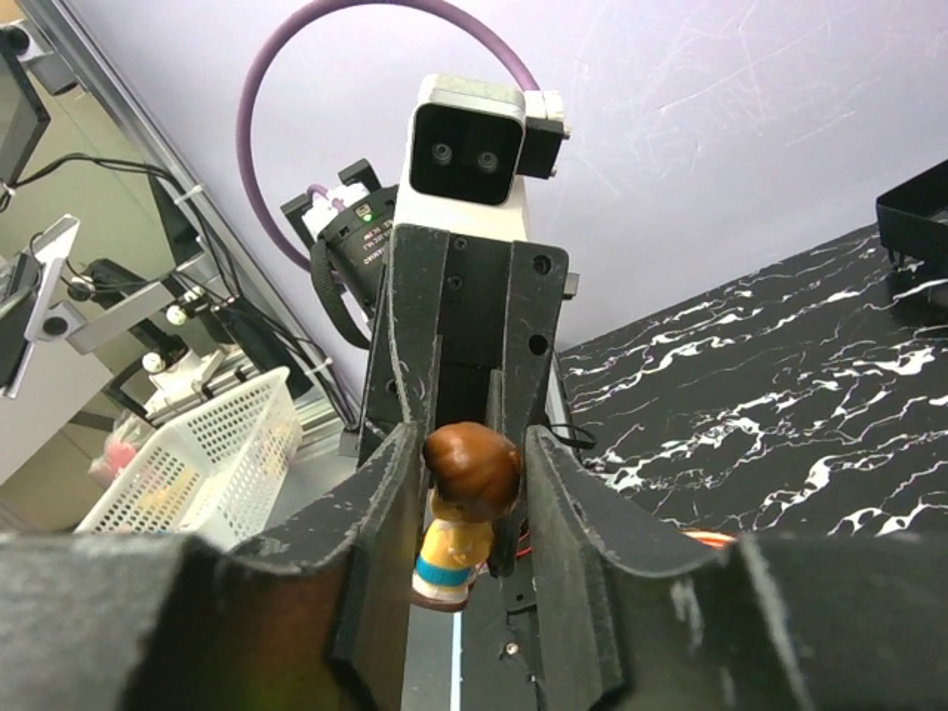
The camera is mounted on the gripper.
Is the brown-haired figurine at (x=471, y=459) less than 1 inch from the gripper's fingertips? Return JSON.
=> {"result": true}
